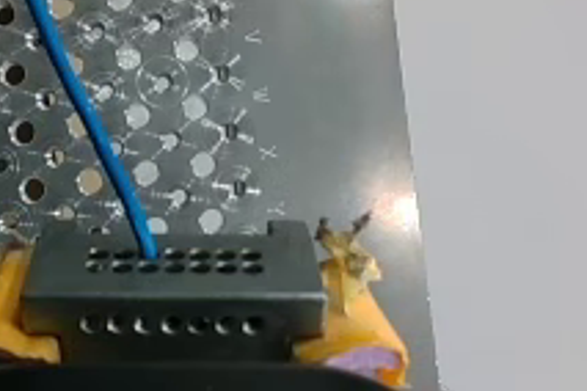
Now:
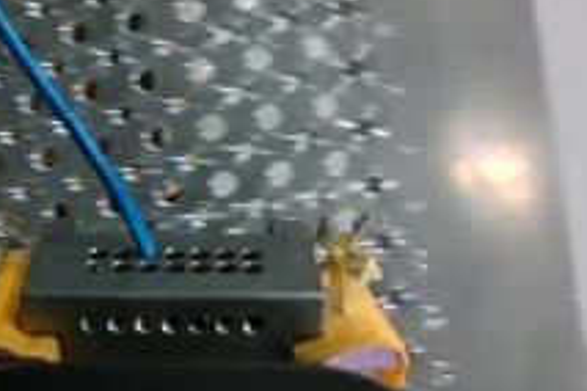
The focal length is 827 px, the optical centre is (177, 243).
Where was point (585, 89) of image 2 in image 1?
[447, 159]
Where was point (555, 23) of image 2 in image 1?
[420, 96]
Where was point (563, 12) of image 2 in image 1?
[427, 86]
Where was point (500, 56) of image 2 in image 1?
[367, 125]
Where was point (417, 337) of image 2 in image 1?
out of view
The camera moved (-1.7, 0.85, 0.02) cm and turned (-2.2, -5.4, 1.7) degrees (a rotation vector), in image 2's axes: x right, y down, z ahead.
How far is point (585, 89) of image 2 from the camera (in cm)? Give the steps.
Match in image 1: (447, 159)
Lens distortion: small
Corrected for the turn = (447, 159) rotated by (2.2, 5.4, -1.7) degrees = (535, 114)
Parallax in x = 535 − 585 = -50 px
Pixels from centre = 535 − 177 = 358 px
Depth = (focal length × move right − pixels from centre × move ahead) / parallax = (827 × (-1.7) − 358 × 0.02) / (-50) = (-1405.9 − 7.16) / (-50) = -1413.06 / (-50) = 28.3 cm
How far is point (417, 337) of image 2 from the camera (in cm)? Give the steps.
Match in image 1: out of view, so can't triangulate
Depth by eye ≈ 29.9 cm
